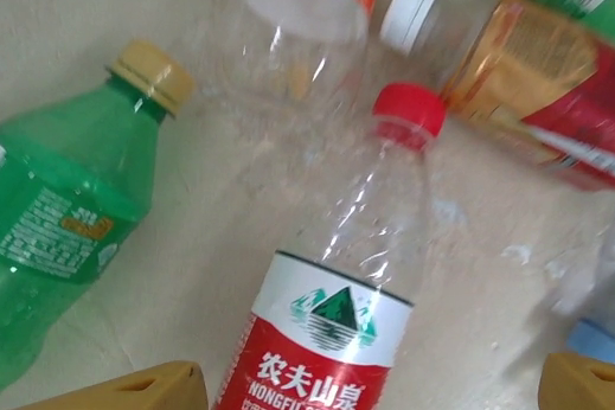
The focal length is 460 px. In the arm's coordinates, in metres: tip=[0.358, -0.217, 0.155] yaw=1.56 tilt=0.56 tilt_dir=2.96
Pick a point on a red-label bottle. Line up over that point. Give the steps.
Red-label bottle: at (328, 359)
Spot straight below the gripper: (346, 324)
Error right in the image ≈ -0.007 m
Error up in the image ≈ -0.012 m
Image right, in the arm's axes = (cos(yaw), sin(yaw)) = (cos(1.56), sin(1.56)) = (0.011, 1.000)
Image up, in the arm's axes = (-sin(yaw), cos(yaw)) = (-1.000, 0.011)
Move = error right · image right + error up · image up = -0.007 · (0.011, 1.000) + (-0.012) · (-1.000, 0.011) = (0.012, -0.007) m
New position = tip + move = (0.358, -0.217) + (0.012, -0.007) = (0.370, -0.224) m
Distance to move = √(0.012² + (-0.007)²) = 0.014 m
Lined up before the move (within 0.02 m)? 0.014 < 0.02, so yes
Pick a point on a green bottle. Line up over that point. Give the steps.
Green bottle: at (62, 224)
Spot straight below the gripper: (346, 324)
Error right in the image ≈ -0.101 m
Error up in the image ≈ 0.034 m
Image right, in the arm's axes = (cos(yaw), sin(yaw)) = (cos(1.56), sin(1.56)) = (0.011, 1.000)
Image up, in the arm's axes = (-sin(yaw), cos(yaw)) = (-1.000, 0.011)
Move = error right · image right + error up · image up = -0.101 · (0.011, 1.000) + 0.034 · (-1.000, 0.011) = (-0.035, -0.101) m
New position = tip + move = (0.358, -0.217) + (-0.035, -0.101) = (0.323, -0.318) m
Distance to move = √((-0.035)² + (-0.101)²) = 0.107 m
Lined up before the move (within 0.02 m)? 0.107 ≥ 0.02, so no
